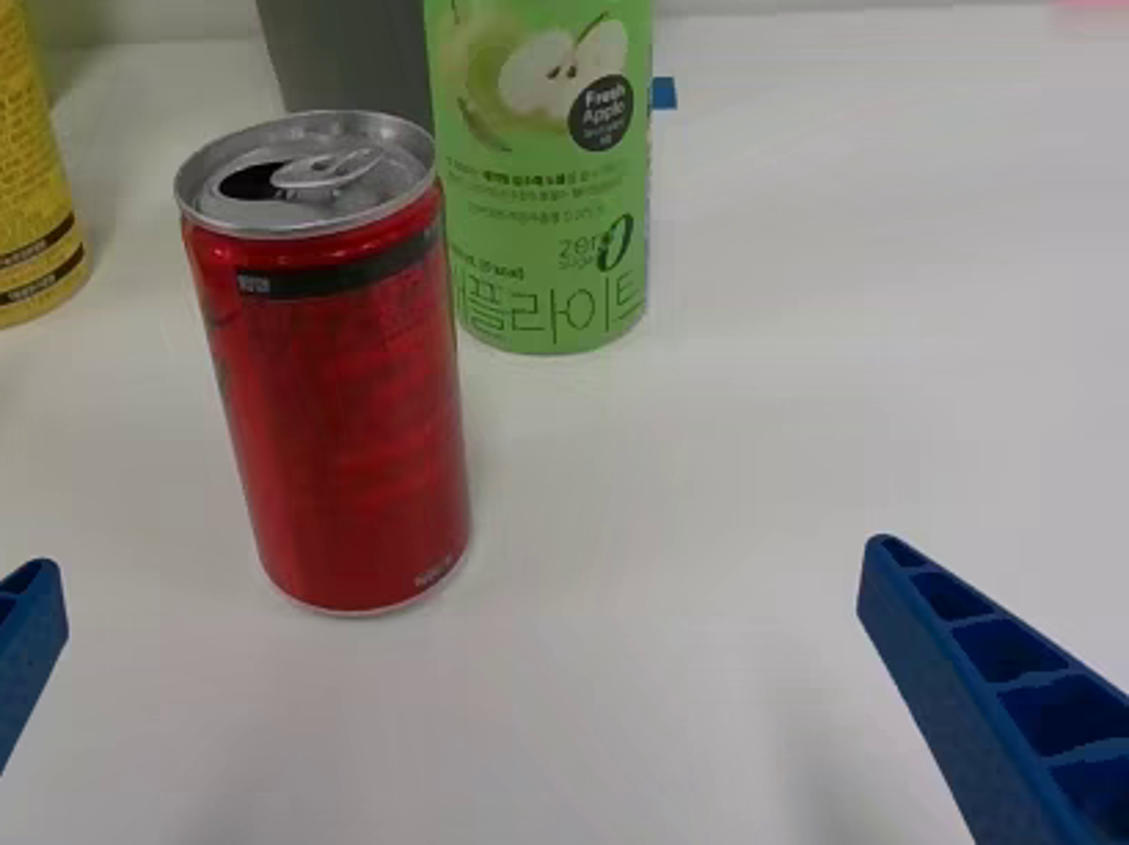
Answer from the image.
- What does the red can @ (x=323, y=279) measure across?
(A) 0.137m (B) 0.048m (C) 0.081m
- B
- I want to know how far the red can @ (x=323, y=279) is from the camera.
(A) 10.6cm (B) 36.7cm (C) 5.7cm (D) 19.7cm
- D
